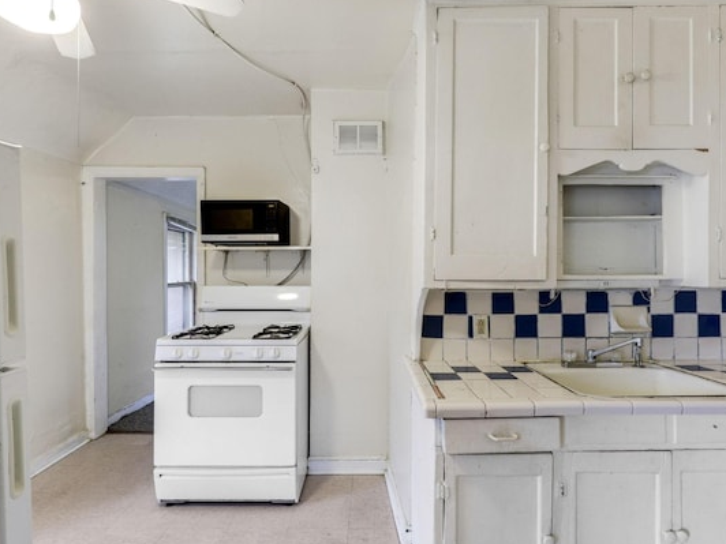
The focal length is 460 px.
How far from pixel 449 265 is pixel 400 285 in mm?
568

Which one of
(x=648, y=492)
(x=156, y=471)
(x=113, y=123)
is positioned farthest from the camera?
(x=113, y=123)

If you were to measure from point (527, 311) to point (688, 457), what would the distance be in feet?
2.56

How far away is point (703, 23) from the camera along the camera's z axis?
1.67 m

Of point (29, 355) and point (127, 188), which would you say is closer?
point (29, 355)

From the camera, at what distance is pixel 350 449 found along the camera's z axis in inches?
107

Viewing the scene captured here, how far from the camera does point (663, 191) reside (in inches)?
72.3

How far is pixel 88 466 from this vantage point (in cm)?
283

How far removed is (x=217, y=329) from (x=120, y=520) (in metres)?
1.04

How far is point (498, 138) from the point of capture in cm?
167

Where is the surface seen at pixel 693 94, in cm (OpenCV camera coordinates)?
(123, -66, 167)

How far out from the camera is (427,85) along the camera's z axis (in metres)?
1.68

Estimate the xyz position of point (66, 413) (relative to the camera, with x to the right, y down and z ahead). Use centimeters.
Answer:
(-196, 94, 305)

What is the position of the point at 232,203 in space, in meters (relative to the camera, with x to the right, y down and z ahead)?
(-0.79, -0.41, 2.77)

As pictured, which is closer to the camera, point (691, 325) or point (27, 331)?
point (691, 325)

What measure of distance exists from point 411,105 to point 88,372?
111 inches

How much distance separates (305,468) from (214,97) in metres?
2.27

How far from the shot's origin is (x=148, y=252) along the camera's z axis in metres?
4.10

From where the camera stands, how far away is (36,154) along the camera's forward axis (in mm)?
2751

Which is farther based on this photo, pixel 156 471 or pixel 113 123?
pixel 113 123

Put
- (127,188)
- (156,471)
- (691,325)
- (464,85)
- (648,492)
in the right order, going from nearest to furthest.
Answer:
(648,492)
(464,85)
(691,325)
(156,471)
(127,188)

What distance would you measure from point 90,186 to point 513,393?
10.0 feet

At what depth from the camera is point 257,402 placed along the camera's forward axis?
2353 mm
